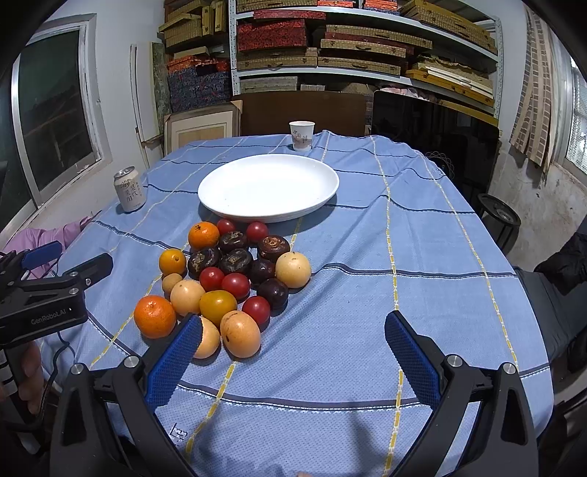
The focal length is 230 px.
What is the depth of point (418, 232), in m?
0.328
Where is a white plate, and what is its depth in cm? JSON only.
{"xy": [266, 188], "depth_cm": 42.5}
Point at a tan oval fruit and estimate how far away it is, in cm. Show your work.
Location: (292, 267)
Endpoints: (293, 251), (293, 288)
Apparent span = 288 - 251 = 37 px
Physical span ≈ 4.0 cm
Depth = focal length × physical span / apparent span = 230 × 4.0 / 37 = 24.9 cm
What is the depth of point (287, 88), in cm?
122.2
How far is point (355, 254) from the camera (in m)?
0.288
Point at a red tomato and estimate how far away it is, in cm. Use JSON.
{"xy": [211, 277], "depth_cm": 23.7}
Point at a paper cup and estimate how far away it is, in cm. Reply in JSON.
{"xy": [302, 130], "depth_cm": 56.9}
